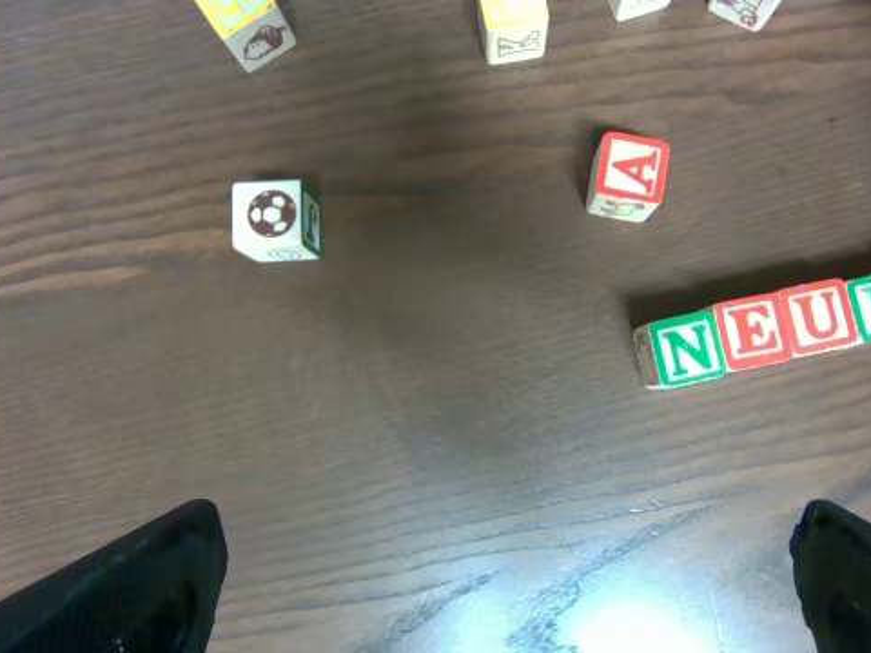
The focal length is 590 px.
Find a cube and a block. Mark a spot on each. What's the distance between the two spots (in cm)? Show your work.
Cube: at (525, 48), depth ≈ 28.5 cm
Block: at (630, 165), depth ≈ 26.0 cm
Difference across the image ≈ 7.9 cm
Depth difference = 28.5 − 26.0 = 2.5 cm
Straight-line distance = √(difference across the image² + depth difference²) = √(7.9² + 2.5²) = 8.3 cm
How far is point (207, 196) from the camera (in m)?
0.287
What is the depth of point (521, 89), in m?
0.295
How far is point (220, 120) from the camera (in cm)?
29.1
